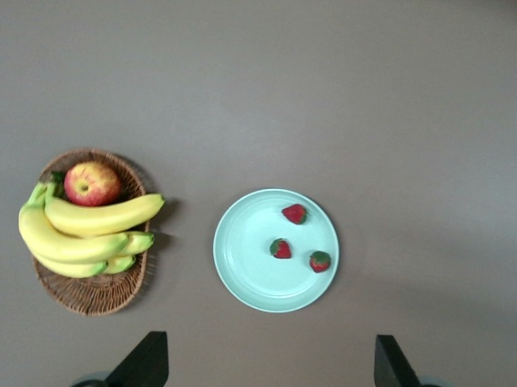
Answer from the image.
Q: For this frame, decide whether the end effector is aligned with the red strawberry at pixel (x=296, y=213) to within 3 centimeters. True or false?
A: false
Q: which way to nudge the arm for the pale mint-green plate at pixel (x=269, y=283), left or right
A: left
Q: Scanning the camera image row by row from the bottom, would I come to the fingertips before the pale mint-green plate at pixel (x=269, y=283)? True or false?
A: true
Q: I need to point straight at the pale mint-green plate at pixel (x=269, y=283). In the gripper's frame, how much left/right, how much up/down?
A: 30 millimeters left, 76 millimeters down
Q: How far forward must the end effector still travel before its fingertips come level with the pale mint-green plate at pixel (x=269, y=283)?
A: 412 millimeters
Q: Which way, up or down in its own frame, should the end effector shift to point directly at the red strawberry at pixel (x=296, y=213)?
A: up
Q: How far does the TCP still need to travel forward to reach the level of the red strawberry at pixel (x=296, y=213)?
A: 382 millimeters
